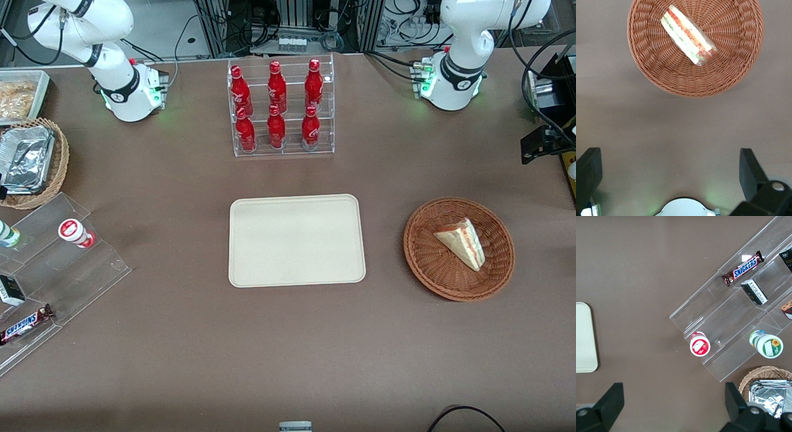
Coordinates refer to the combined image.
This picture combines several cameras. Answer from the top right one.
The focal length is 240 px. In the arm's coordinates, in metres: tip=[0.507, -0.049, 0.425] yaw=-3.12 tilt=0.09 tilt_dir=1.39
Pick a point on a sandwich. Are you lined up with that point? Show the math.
Sandwich: at (687, 34)
Where the gripper would land: (686, 55)
Offset right in the image ≈ 0.003 m
Offset up in the image ≈ 0.056 m
Image right, in the arm's axes = (cos(yaw), sin(yaw)) = (cos(-3.12), sin(-3.12)) = (-1.000, -0.022)
Image up, in the arm's axes = (-sin(yaw), cos(yaw)) = (0.022, -1.000)
Move = offset right × image right + offset up × image up = 0.003 × (-1.000, -0.022) + 0.056 × (0.022, -1.000) = (-0.002, -0.056) m
Target = tip + move = (0.507, -0.049) + (-0.002, -0.056) = (0.505, -0.105) m
Distance to move = √((-0.002)² + (-0.056)²) = 0.056 m
Lined up (within 0.02 m)? 0.056 ≥ 0.02, so no
